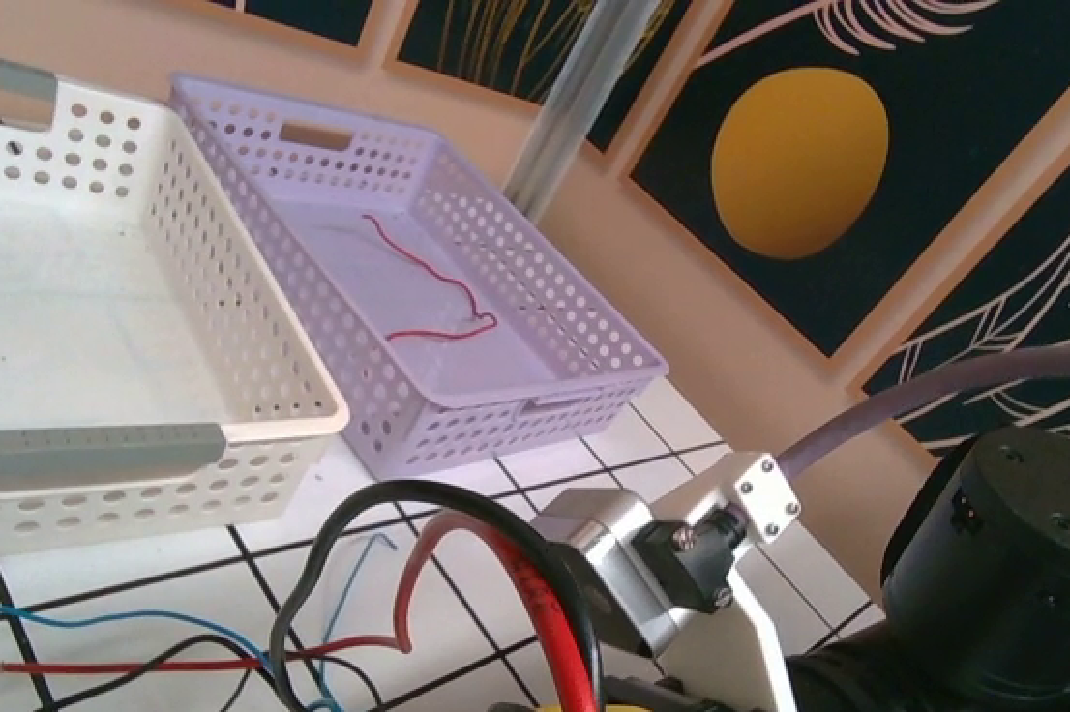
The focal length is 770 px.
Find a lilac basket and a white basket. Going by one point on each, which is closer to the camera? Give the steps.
Lilac basket: at (308, 169), depth ≈ 63.4 cm
White basket: at (148, 391), depth ≈ 41.6 cm
Comparison: 41.6 < 63.4
Closer: white basket
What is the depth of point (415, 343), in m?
0.585
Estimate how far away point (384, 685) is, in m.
0.368
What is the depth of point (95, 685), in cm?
30.1
